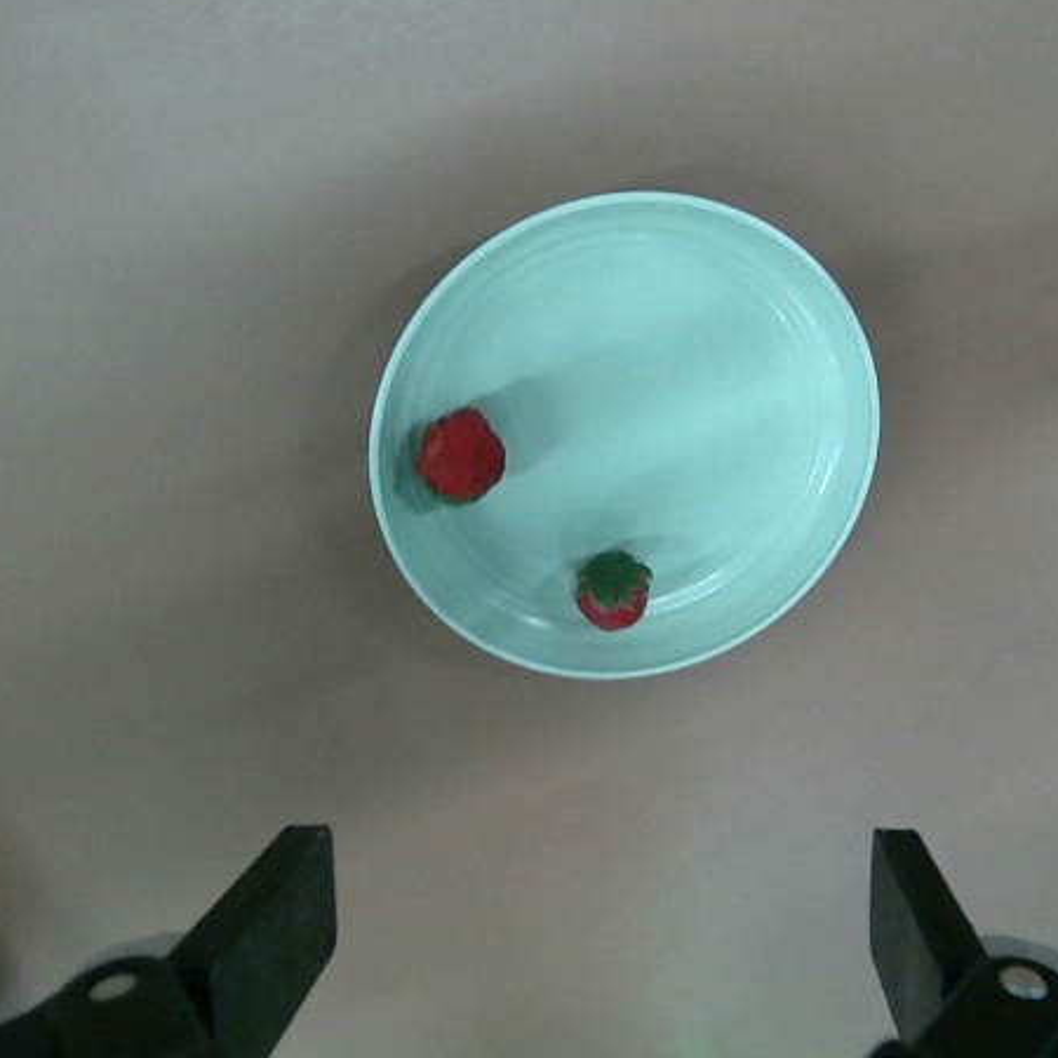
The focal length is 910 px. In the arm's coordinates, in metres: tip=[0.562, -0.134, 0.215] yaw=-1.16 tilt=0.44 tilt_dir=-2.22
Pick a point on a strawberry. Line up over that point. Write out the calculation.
Strawberry: at (459, 459)
Spot straight below the gripper: (506, 420)
Offset right in the picture ≈ -0.019 m
Offset up in the picture ≈ -0.004 m
Picture right, in the arm's axes = (cos(yaw), sin(yaw)) = (cos(-1.16), sin(-1.16)) = (0.399, -0.917)
Picture up, in the arm's axes = (-sin(yaw), cos(yaw)) = (0.917, 0.399)
Move = offset right × picture right + offset up × picture up = -0.019 × (0.399, -0.917) + (-0.004) × (0.917, 0.399) = (-0.011, 0.016) m
Target = tip + move = (0.562, -0.134) + (-0.011, 0.016) = (0.551, -0.118) m
Distance to move = √((-0.011)² + 0.016²) = 0.019 m
Lined up already (within 0.02 m)? 0.019 < 0.02, so yes
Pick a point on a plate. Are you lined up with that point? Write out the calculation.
Plate: at (668, 370)
Spot straight below the gripper: (506, 420)
Offset right in the picture ≈ 0.065 m
Offset up in the picture ≈ 0.014 m
Picture right, in the arm's axes = (cos(yaw), sin(yaw)) = (cos(-1.16), sin(-1.16)) = (0.399, -0.917)
Picture up, in the arm's axes = (-sin(yaw), cos(yaw)) = (0.917, 0.399)
Move = offset right × picture right + offset up × picture up = 0.065 × (0.399, -0.917) + 0.014 × (0.917, 0.399) = (0.039, -0.054) m
Target = tip + move = (0.562, -0.134) + (0.039, -0.054) = (0.601, -0.188) m
Distance to move = √(0.039² + (-0.054)²) = 0.067 m
Lined up (within 0.02 m)? 0.067 ≥ 0.02, so no
